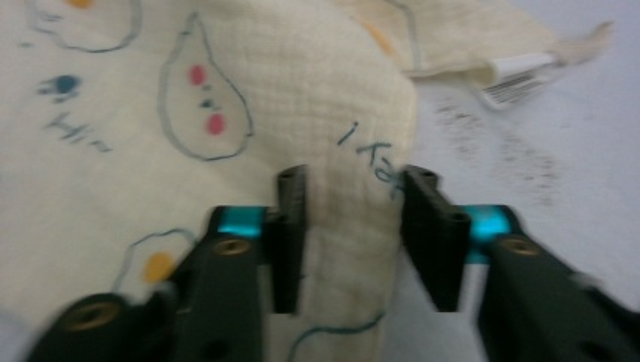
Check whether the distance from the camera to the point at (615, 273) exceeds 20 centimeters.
no
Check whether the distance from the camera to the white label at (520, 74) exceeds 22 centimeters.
no
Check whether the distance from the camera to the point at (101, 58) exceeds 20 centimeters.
no
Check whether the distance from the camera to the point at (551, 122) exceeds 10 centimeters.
yes
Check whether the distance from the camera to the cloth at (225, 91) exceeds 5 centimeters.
yes
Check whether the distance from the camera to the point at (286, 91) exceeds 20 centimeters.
no
